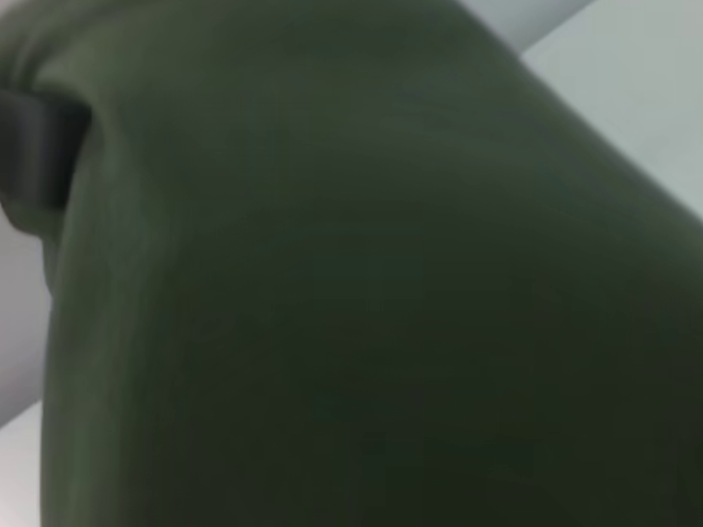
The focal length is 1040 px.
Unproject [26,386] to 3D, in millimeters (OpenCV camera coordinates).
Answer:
(-202, 77, 677)

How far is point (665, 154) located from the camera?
0.488 m

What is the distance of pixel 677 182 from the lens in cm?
46.5

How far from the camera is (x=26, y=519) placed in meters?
0.550

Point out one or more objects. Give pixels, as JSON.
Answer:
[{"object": "navy green shirt", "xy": [441, 386]}]

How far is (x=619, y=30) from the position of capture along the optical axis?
2.032 ft

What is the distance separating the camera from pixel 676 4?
604 millimetres

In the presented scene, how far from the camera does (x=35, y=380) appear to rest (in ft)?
2.223

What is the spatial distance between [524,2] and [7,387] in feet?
1.351

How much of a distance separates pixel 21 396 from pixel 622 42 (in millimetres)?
427

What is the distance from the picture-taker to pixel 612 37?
2.026ft

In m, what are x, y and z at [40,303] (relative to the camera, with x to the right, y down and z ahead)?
(-0.190, 0.025, 0.663)

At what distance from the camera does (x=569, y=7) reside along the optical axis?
69.2cm
